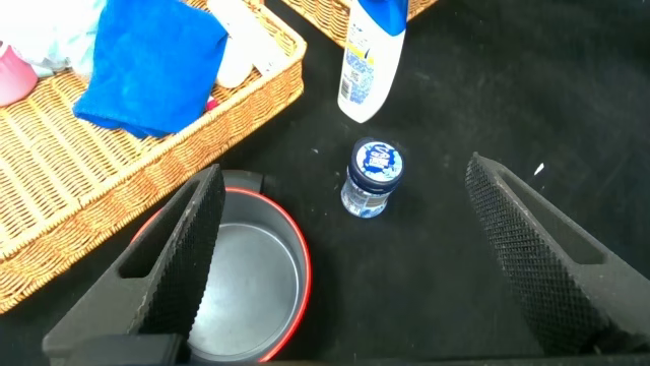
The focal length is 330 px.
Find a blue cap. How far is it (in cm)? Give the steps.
Location: (376, 168)
Endpoints: (352, 159), (401, 175)
Size in pixels = sqrt((401 - 352)^2 + (175 - 159)^2) = 52 px
True size: about 4.4 cm
Depth = focal length * true size / size in pixels = 330 * 4.4 / 52 = 27.9 cm
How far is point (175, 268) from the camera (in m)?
0.083
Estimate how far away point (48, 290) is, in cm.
29.9
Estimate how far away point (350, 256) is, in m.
0.323
